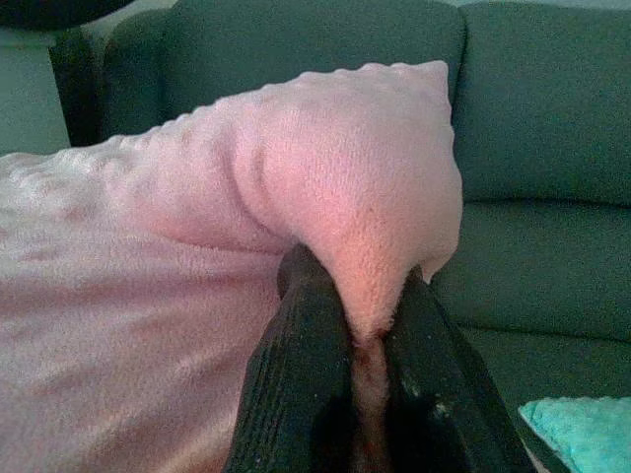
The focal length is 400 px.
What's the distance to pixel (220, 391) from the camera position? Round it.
It's 8 centimeters away.

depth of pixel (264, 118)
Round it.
11 centimeters or so.

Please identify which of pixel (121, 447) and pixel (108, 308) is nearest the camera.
Closer: pixel (121, 447)

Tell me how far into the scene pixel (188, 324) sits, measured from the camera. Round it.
Maybe 10 centimeters.

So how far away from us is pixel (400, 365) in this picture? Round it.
I'd estimate 6 centimeters.

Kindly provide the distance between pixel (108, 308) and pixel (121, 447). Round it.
It comes to 4 centimeters.

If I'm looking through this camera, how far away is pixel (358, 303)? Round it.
7 centimeters.

